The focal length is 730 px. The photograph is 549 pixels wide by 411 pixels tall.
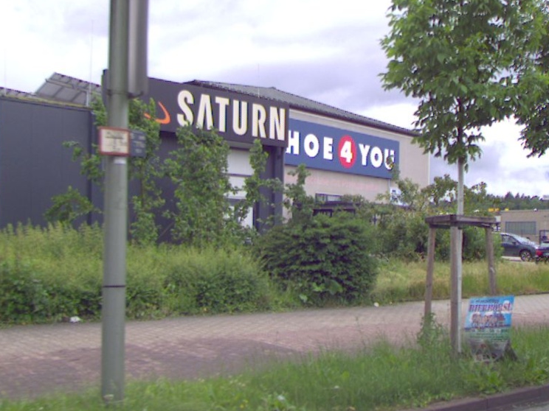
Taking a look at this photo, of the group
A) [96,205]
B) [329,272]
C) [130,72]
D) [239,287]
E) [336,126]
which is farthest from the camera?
[336,126]

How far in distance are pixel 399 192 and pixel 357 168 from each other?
1239 inches

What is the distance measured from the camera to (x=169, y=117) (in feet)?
81.9

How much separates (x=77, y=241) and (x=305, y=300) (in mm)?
4600

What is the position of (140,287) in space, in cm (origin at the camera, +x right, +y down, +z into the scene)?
(-226, 134, 1228)

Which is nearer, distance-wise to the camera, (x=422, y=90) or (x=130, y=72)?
(x=130, y=72)

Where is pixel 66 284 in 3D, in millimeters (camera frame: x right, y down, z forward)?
(-3286, 1211, 11459)

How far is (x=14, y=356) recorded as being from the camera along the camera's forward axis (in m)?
8.26

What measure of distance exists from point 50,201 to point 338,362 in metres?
17.0

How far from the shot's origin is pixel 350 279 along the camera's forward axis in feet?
50.5

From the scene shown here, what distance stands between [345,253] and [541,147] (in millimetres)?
4470

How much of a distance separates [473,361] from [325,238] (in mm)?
7660

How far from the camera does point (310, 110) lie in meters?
55.4

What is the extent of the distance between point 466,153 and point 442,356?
231 cm

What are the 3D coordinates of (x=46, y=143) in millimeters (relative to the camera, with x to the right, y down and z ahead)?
(-6998, -1817, 22593)

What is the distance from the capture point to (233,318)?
39.3 ft

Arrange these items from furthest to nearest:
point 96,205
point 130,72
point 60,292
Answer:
point 96,205 > point 60,292 > point 130,72

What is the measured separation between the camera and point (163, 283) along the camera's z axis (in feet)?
46.1

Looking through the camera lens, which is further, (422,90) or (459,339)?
(422,90)

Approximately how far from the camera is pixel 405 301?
16020 mm

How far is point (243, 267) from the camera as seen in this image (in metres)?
14.0

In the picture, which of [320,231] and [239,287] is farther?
[320,231]

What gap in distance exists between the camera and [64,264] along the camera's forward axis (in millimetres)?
11702
